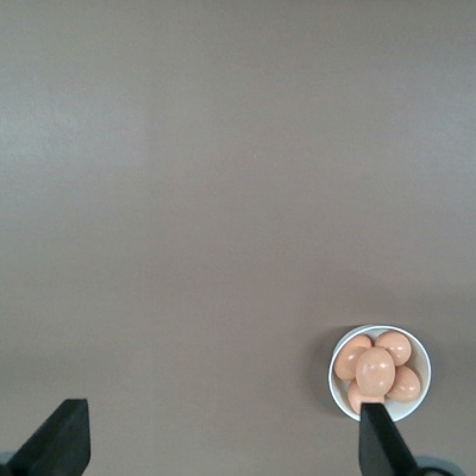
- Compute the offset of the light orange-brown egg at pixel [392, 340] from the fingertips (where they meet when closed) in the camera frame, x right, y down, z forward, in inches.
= (6.5, 2.0, 14.4)
